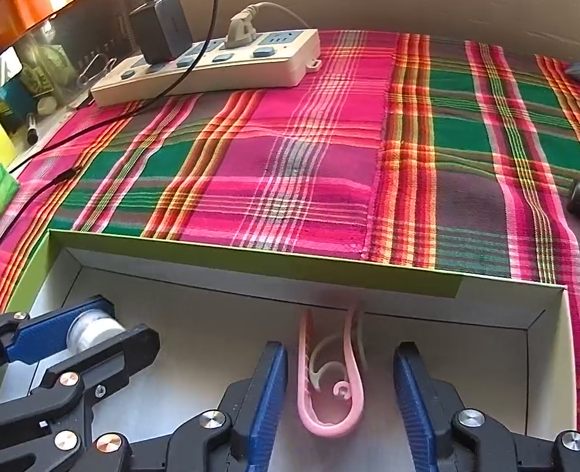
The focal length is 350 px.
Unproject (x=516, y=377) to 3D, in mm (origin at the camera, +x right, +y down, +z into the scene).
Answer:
(83, 52, 103)

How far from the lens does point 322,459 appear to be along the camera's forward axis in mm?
105

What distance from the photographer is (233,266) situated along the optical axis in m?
0.132

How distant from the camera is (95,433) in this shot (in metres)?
0.125

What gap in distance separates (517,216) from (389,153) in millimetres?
81

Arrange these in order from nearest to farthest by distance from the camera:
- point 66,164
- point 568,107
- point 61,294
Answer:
point 61,294 → point 568,107 → point 66,164

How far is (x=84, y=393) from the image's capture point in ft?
0.305

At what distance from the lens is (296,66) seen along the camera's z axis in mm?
259

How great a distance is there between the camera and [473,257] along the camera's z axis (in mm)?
142

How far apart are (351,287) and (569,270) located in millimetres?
108

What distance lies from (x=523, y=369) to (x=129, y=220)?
8.69 inches

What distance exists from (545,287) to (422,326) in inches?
1.98

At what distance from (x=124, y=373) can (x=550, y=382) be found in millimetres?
149

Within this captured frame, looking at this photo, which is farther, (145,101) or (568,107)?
(145,101)

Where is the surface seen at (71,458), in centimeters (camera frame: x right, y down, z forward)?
(-5.8, 5.4, 6.3)

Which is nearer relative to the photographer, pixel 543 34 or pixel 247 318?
pixel 247 318

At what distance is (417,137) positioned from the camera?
201mm

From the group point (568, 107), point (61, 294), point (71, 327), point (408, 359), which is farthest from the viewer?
point (568, 107)

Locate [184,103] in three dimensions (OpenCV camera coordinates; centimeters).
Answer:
(-9.6, -11.8, 29.0)

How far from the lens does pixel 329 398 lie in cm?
11.6

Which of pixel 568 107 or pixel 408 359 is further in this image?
pixel 568 107

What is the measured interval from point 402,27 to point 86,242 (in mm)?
400

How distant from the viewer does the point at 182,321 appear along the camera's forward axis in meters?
0.151
